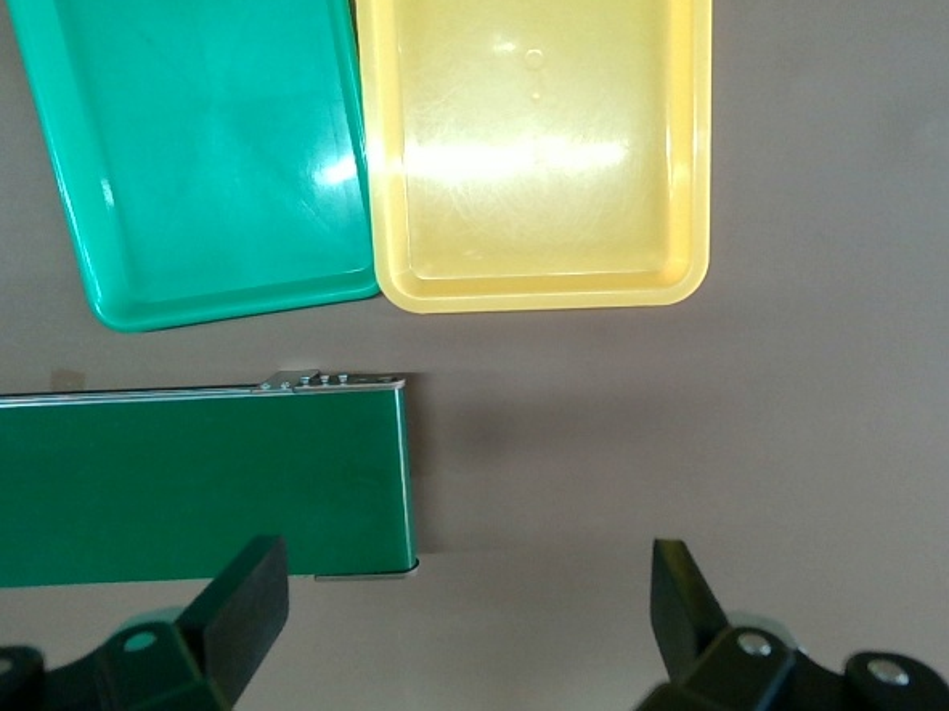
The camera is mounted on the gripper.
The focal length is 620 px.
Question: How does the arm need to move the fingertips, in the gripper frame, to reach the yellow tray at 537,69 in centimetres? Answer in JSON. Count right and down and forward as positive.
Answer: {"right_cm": 2.9, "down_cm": -22.5, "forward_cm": 35.6}

